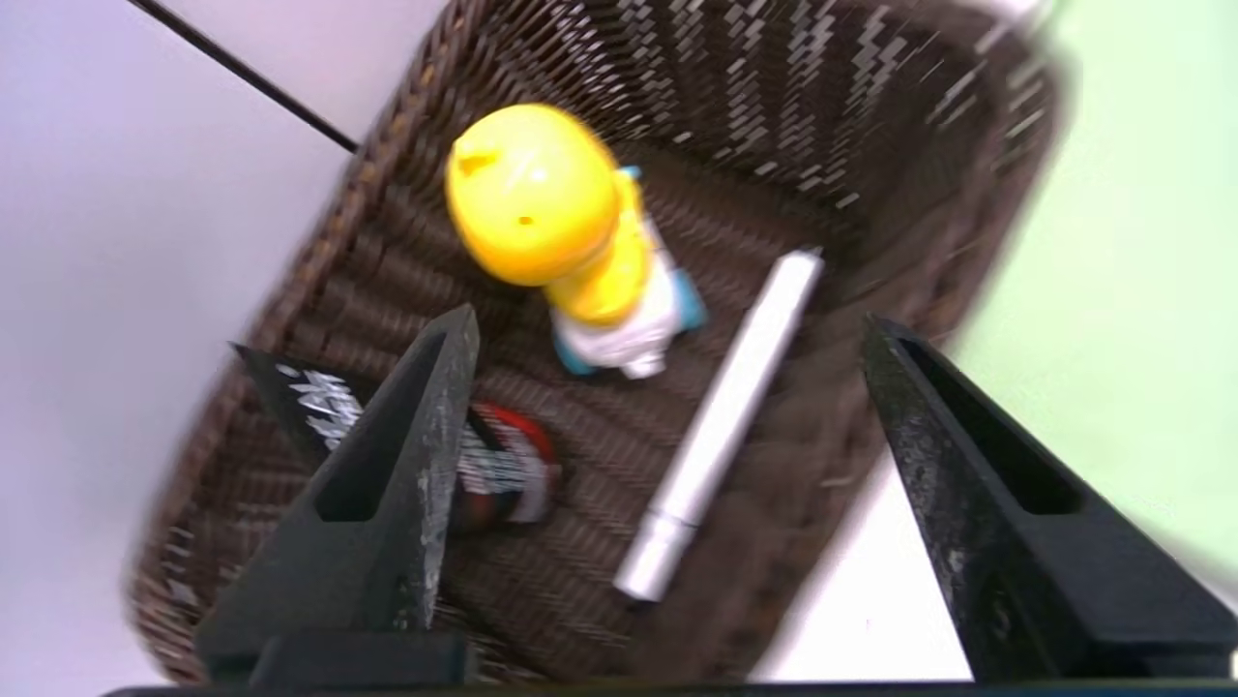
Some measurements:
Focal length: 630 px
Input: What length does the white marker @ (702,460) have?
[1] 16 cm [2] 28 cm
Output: [1] 16 cm
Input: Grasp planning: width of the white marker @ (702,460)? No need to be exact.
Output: 2 cm.
